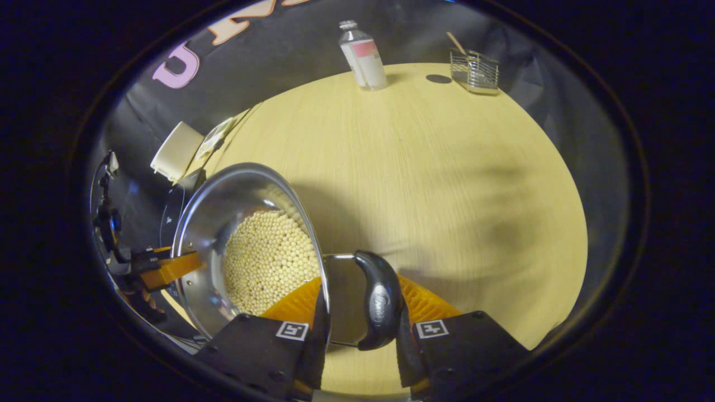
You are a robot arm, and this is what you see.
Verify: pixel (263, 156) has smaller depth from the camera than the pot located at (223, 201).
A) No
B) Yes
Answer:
A)
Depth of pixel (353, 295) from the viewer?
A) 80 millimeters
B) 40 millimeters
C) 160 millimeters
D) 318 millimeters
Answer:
C)
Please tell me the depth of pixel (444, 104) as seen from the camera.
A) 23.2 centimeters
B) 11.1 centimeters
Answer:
A)
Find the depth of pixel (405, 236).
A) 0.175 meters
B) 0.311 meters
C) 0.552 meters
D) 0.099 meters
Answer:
A)
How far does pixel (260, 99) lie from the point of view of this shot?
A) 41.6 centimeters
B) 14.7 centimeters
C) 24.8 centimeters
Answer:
A)
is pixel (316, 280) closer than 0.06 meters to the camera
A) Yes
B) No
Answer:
B)
